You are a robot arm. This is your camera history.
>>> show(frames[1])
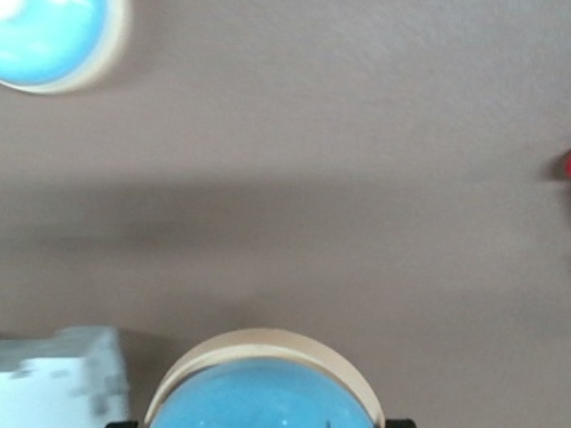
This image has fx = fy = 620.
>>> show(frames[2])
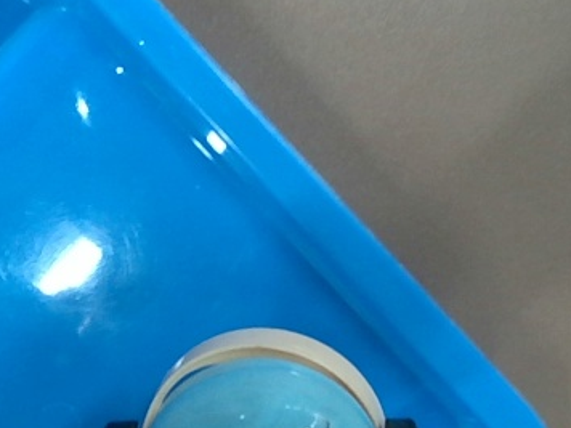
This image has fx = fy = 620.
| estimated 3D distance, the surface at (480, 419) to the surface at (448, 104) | 10.4 cm |
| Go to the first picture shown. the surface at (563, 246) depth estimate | 24.5 cm |
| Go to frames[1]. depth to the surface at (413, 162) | 24.2 cm |
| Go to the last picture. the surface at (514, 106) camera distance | 21.0 cm |
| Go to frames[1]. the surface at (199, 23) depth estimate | 23.7 cm |
